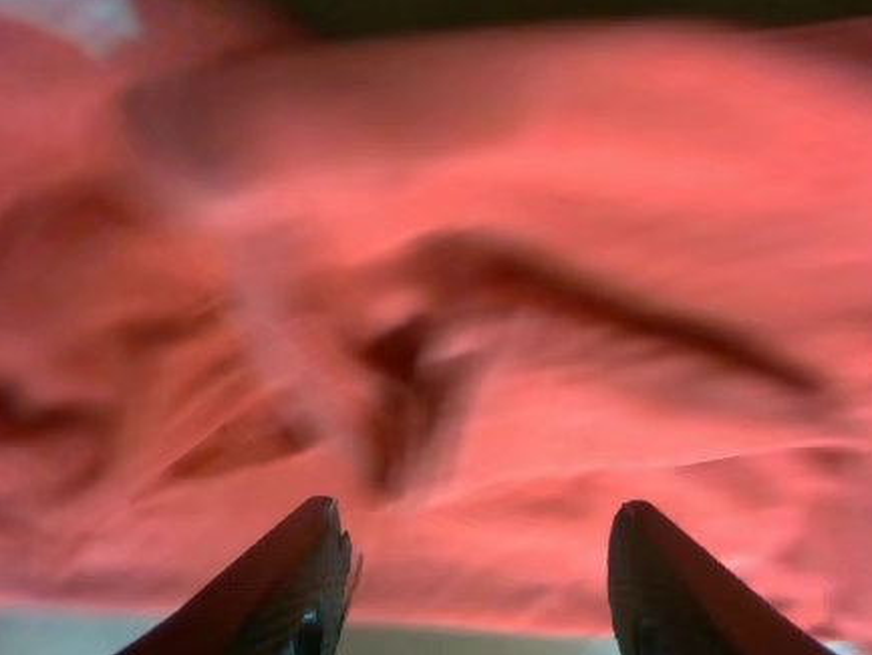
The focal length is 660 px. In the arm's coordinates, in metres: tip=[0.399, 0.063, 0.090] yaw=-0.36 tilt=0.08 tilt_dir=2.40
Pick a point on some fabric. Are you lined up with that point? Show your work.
Fabric: pixel (502, 281)
Going straight down, the gripper lands at: (498, 314)
Error right in the picture ~ 0.000 m
Error up in the picture ~ 0.008 m
Picture right, in the arm's axes = (cos(yaw), sin(yaw)) = (cos(-0.36), sin(-0.36)) = (0.936, -0.352)
Picture up, in the arm's axes = (-sin(yaw), cos(yaw)) = (0.352, 0.936)
Move = error right * picture right + error up * picture up = 0.000 * (0.936, -0.352) + 0.008 * (0.352, 0.936) = (0.003, 0.007) m
Target = tip + move = (0.399, 0.063) + (0.003, 0.007) = (0.402, 0.070) m
Length of the move = sqrt(0.003**2 + 0.007**2) = 0.008 m
Lined up (within 0.02 m)? 0.008 < 0.02, so yes
